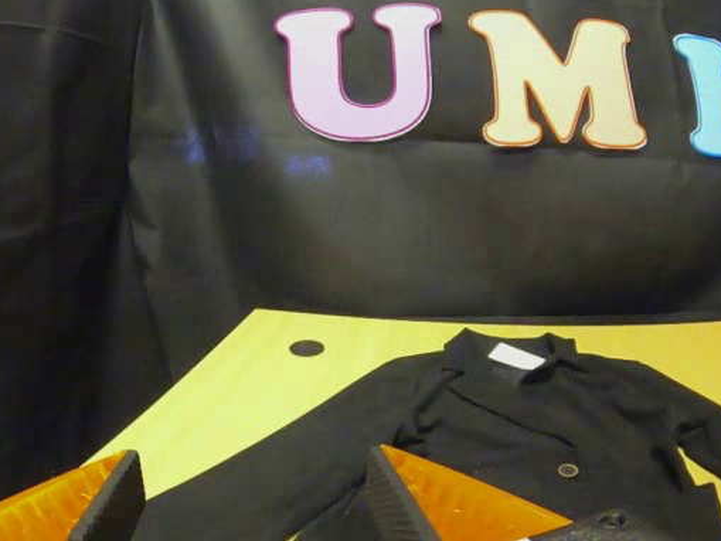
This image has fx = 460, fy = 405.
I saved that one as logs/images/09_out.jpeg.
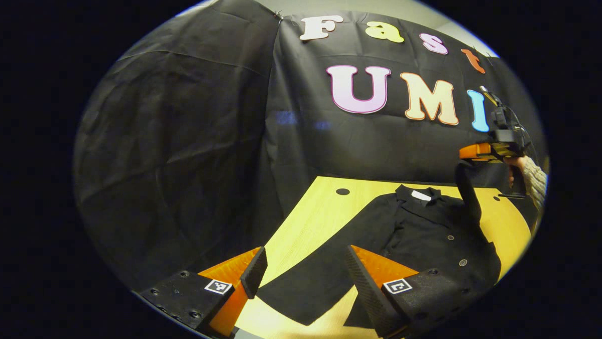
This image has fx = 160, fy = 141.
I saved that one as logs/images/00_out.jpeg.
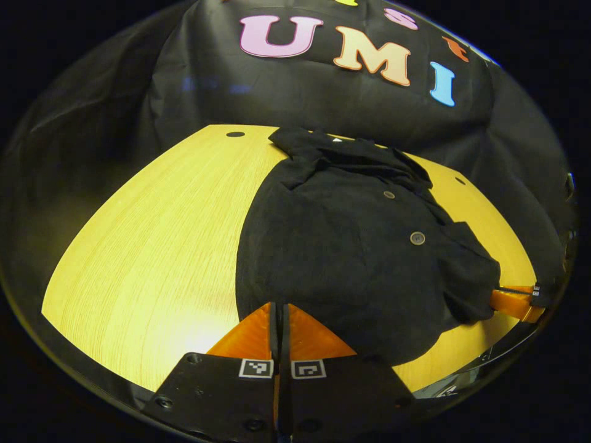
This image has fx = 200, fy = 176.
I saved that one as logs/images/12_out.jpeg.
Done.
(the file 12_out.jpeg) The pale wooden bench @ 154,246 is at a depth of 17.1 cm.
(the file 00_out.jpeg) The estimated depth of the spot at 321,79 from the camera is 67.7 cm.
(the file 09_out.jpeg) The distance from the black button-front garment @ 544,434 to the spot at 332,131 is 64.7 cm.
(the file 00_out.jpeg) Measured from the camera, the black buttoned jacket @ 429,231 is 28.3 cm away.
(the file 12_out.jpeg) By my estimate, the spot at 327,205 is 25.0 cm from the camera.
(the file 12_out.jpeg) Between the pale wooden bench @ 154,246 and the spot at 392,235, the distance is 27.8 cm.
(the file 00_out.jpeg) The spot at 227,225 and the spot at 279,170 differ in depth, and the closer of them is the spot at 227,225.
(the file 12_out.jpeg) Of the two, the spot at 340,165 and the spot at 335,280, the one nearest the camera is the spot at 335,280.
